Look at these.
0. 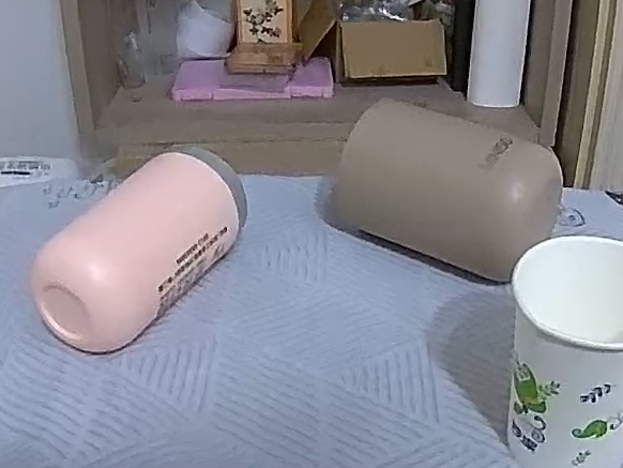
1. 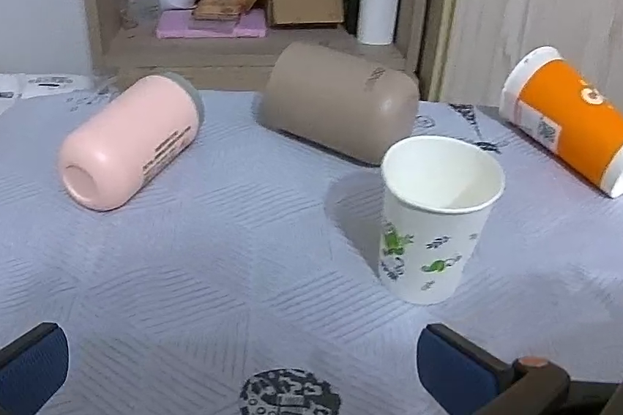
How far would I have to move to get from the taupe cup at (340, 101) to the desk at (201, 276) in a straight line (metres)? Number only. 0.163
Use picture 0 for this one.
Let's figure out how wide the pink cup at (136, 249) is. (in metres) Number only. 0.060
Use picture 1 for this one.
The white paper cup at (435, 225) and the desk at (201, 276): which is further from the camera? desk
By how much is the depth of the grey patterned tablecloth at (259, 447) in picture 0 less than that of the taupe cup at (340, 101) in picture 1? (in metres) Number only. 0.063
